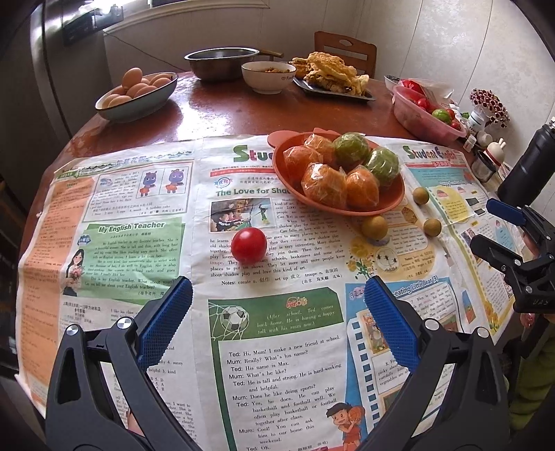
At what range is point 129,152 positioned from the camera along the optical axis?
0.235m

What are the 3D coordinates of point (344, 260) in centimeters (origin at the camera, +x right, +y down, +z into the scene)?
(6.1, 3.5, 18.5)

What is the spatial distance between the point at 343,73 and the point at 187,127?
368 millimetres

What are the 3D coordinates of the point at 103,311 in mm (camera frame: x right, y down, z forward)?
(-149, 76, 125)

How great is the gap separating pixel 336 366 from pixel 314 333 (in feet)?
0.107

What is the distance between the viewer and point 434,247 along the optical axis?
0.202m

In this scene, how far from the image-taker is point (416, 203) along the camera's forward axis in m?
0.242

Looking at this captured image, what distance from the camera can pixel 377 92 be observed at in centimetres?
52.1

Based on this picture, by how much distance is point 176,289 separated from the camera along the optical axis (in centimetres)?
9.3

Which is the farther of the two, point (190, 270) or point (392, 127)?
point (392, 127)

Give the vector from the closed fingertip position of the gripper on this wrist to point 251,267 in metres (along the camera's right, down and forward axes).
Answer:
(-0.021, 0.002, 0.042)

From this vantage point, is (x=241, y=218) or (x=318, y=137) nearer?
(x=241, y=218)

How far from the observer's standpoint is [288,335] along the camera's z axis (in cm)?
14.3

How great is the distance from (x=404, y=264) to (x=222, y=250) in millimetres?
177

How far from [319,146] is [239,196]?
0.105m

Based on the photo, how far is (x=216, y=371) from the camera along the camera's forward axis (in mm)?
120

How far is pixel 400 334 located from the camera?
2.68 inches

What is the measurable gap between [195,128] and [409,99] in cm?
51.1

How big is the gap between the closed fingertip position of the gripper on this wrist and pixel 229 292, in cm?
5.0

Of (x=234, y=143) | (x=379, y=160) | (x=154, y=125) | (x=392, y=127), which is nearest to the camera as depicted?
(x=379, y=160)

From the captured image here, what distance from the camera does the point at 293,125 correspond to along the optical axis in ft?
1.029

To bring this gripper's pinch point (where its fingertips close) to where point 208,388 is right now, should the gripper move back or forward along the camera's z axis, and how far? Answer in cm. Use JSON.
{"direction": "back", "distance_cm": 2.0}

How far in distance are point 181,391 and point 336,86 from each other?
577mm

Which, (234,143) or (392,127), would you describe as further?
(392,127)

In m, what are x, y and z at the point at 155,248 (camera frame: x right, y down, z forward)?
(-0.110, 0.024, 0.170)

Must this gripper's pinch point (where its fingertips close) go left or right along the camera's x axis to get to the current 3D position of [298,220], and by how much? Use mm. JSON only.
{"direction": "right", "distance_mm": 20}

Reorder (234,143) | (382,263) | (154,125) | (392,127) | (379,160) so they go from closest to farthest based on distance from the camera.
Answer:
(382,263)
(379,160)
(234,143)
(154,125)
(392,127)
